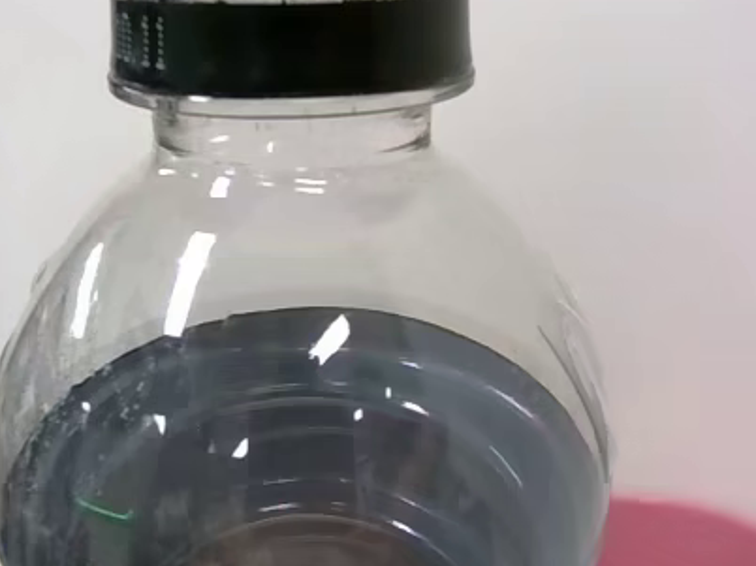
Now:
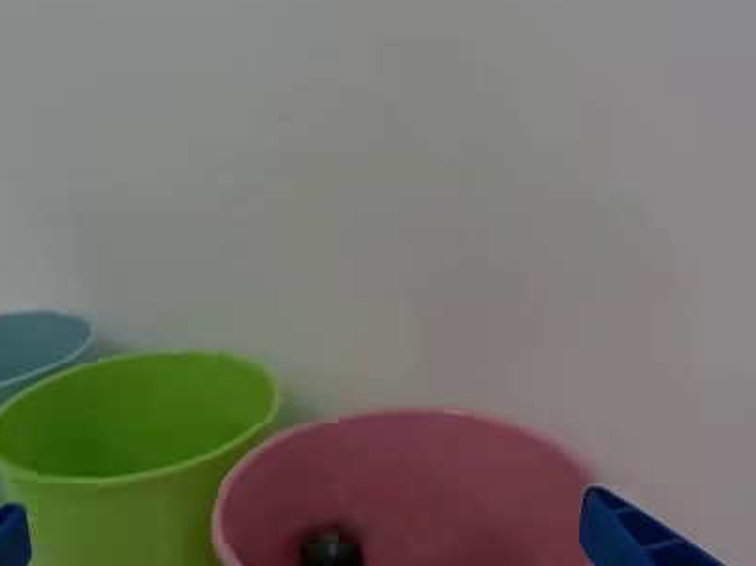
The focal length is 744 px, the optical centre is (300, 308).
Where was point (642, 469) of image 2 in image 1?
out of view
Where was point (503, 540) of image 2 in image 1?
out of view
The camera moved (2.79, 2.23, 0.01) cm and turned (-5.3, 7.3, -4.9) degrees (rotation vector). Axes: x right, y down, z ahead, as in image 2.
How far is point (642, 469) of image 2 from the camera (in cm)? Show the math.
In image 1: out of view, so can't triangulate
Depth ≈ 35.6 cm
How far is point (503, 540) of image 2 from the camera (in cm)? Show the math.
In image 1: out of view, so can't triangulate
Depth ≈ 37.0 cm
